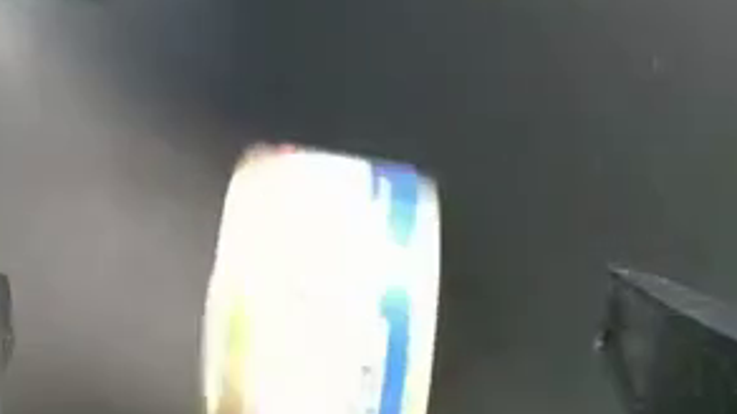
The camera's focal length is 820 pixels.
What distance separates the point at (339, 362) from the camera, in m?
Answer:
About 0.165 m.
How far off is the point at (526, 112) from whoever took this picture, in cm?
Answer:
Estimated at 24.8 cm.
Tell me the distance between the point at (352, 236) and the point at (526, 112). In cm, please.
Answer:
Roughly 9.9 cm.
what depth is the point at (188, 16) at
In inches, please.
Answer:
I'd estimate 10.0 in.
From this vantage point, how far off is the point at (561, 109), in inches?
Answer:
Depth: 9.8 in.
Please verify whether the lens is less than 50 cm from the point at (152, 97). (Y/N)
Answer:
Y
